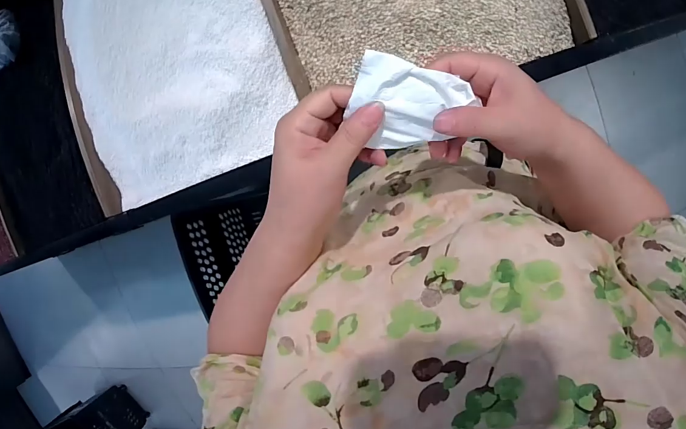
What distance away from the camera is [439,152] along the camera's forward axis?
0.269 meters

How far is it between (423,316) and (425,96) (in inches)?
5.75

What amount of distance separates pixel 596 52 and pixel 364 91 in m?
0.411

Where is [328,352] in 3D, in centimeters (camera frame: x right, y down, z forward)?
(-1.0, 9.4, 24.0)

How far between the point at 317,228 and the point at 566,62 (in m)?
0.416

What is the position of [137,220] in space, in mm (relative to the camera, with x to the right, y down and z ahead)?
(-362, 23, 586)

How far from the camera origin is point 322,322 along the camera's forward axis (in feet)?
0.843

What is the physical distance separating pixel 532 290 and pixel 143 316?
1966 millimetres

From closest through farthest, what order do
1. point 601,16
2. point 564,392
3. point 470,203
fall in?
point 564,392 → point 470,203 → point 601,16

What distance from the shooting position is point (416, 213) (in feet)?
1.086

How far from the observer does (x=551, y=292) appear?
0.658ft

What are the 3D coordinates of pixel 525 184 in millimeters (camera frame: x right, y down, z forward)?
(199, -27, 371)

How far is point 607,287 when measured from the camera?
0.199m

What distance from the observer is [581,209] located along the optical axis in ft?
0.913

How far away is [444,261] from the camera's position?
0.249 m

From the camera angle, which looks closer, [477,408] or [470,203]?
[477,408]

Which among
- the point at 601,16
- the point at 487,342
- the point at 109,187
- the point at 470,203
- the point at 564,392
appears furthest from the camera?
the point at 109,187

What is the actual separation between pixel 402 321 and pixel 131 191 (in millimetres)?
526

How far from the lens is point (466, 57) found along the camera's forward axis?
23.5 cm

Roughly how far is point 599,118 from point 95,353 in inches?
115.74

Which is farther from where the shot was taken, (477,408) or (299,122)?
(299,122)

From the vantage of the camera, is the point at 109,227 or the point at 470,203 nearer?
the point at 470,203

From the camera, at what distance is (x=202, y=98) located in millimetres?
488
